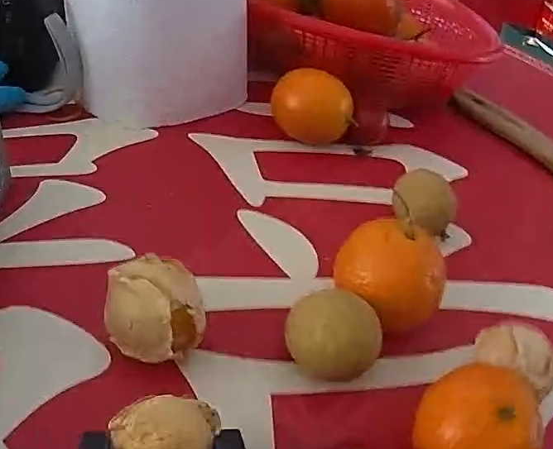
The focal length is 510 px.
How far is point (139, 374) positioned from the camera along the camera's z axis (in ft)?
0.435

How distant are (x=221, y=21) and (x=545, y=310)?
17.6 centimetres

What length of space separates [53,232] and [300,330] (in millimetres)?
95

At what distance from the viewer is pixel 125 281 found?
12.6 cm

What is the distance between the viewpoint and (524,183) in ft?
0.807

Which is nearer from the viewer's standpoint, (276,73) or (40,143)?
(40,143)

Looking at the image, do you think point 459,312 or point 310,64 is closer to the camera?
point 459,312

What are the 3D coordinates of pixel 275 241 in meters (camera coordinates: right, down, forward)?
(0.000, 0.006, 0.180)

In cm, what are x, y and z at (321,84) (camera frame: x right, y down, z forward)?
(2.1, -6.0, 21.3)

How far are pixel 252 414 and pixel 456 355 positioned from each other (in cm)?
7.2

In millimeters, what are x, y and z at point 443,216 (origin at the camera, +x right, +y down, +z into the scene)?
(63, -5, 185)

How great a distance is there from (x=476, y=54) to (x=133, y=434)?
22.9 centimetres

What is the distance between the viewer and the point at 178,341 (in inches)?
4.90

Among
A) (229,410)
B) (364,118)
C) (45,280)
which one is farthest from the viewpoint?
(364,118)

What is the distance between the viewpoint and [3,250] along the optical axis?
0.158 meters

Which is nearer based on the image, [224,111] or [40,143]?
[40,143]

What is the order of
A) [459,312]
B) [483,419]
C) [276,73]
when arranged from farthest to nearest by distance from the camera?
1. [276,73]
2. [459,312]
3. [483,419]

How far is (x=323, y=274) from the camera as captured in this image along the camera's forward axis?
0.172 m

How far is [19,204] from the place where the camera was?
0.575 ft

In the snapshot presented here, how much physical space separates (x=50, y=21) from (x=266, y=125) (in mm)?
108

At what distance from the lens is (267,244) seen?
0.179 m

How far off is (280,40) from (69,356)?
17.6cm

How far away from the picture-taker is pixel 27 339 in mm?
134
